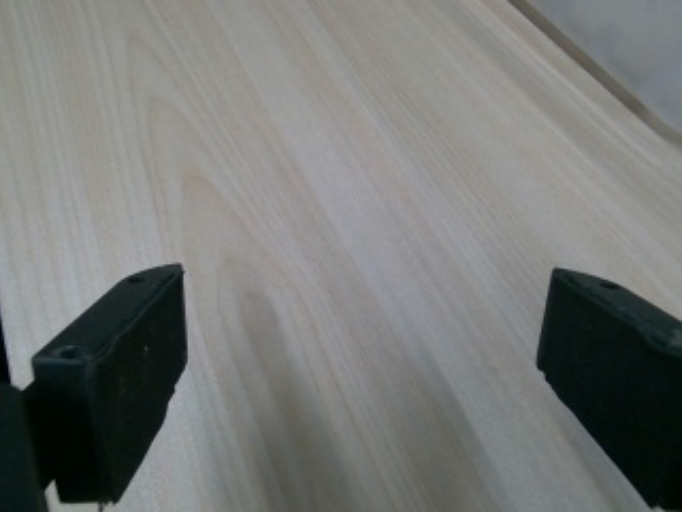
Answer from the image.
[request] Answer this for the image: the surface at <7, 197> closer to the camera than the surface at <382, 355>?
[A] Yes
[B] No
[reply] B
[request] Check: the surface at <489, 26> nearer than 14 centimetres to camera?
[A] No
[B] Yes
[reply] A
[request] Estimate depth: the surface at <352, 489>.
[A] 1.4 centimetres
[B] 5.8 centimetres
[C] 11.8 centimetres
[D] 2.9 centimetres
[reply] C
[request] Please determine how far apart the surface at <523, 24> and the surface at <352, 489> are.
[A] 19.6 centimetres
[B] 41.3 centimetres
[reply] A
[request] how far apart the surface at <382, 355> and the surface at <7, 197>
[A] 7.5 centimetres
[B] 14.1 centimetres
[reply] B
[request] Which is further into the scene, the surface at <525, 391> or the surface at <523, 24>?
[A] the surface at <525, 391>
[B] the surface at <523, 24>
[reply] B
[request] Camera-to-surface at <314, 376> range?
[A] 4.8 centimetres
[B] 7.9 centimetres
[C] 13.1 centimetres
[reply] C
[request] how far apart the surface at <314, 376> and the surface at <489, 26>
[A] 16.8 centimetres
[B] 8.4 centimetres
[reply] A
